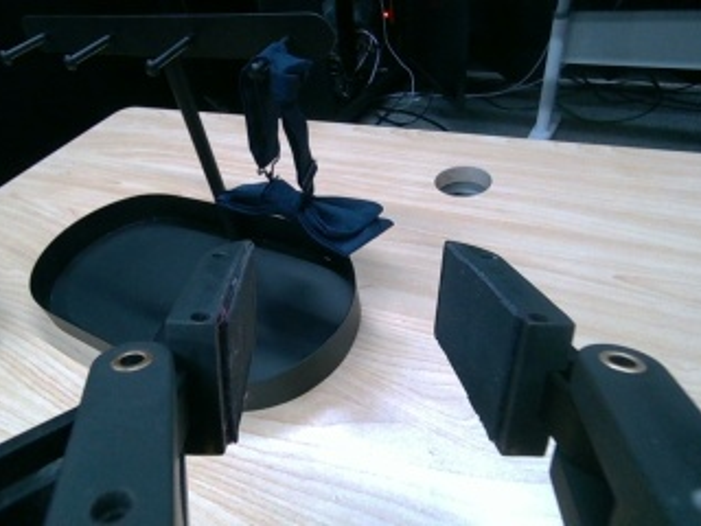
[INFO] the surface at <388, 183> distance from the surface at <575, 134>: 1.46 m.
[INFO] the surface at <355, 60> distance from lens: 1.87 m.
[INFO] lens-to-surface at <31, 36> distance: 0.32 m.
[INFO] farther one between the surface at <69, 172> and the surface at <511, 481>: The surface at <69, 172>.
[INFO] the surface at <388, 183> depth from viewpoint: 0.46 m.
